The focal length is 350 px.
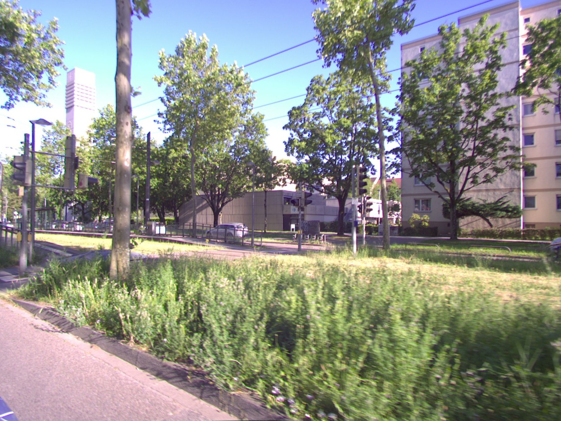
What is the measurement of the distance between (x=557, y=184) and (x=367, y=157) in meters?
16.9

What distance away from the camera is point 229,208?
54.3m

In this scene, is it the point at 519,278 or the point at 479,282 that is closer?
the point at 479,282

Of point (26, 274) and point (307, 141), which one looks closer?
point (26, 274)

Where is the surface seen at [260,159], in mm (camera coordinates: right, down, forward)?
(-2215, -5419, 37949)

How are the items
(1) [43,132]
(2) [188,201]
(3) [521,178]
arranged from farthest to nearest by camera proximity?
(2) [188,201] → (1) [43,132] → (3) [521,178]

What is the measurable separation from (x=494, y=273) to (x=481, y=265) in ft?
5.33

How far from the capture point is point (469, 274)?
30.1ft

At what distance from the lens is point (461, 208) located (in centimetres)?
3084

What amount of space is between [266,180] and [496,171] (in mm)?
19921

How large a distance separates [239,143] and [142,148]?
16.2 metres

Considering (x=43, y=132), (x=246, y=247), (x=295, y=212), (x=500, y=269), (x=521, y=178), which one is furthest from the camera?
(x=295, y=212)

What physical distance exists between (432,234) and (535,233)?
7.46 m

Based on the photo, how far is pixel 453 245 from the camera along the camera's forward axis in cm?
2318

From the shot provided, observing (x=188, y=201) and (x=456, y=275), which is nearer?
(x=456, y=275)

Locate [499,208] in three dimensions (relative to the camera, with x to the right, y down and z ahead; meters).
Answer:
(17.96, -0.13, 30.29)

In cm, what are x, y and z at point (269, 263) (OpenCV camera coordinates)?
(-35, 159, 1090)

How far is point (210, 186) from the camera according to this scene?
4411 cm

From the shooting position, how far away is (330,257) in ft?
44.4

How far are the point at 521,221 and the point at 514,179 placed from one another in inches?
143

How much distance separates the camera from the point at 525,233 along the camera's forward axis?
94.5 ft

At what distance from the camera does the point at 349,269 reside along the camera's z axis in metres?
9.65

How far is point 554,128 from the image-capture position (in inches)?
1272
